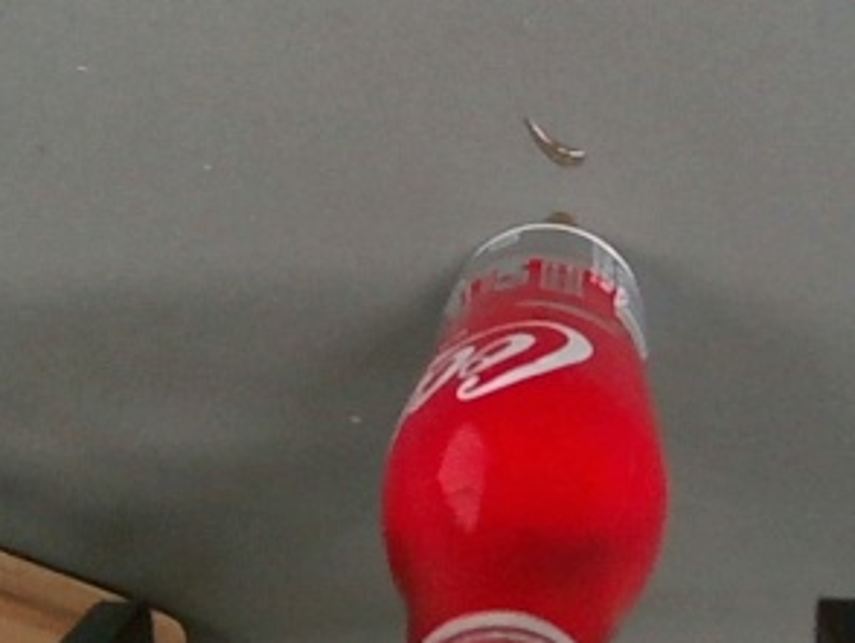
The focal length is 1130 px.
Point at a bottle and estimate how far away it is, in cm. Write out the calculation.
Pixel: (524, 466)
Endpoints: (392, 560), (654, 565)
Apparent span = √((654 − 392)² + (565 − 560)²) = 262 px
Actual span ≈ 4.3 cm
Depth = focal length × actual span ÷ apparent span = 1130 × 4.3 ÷ 262 = 18.5 cm
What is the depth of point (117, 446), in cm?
32.0
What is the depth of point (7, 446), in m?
0.321
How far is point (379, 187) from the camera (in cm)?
30.0
